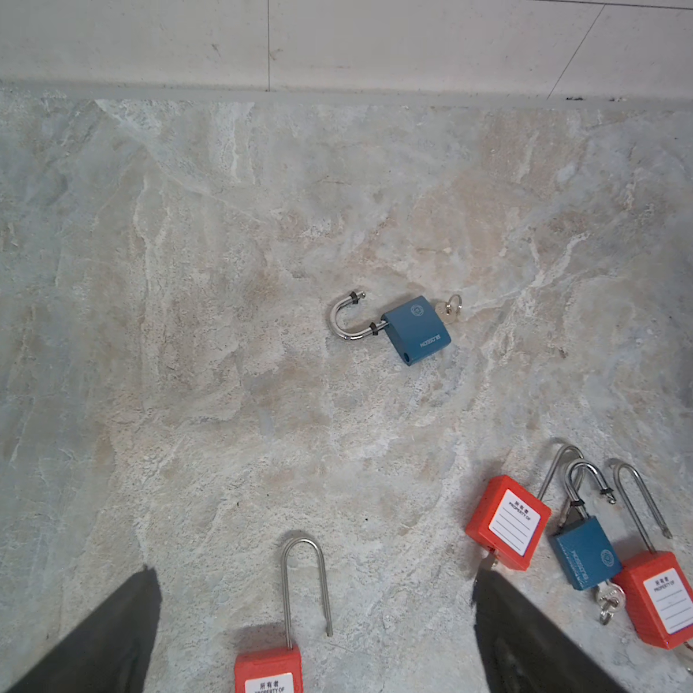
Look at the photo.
The red padlock at [271, 670] won't move. To reach it, does the blue padlock at [413, 325] go up or down in the image?
down
Horizontal direction for moving the blue padlock at [413, 325] to the red padlock at [271, 670]? (left/right)
left
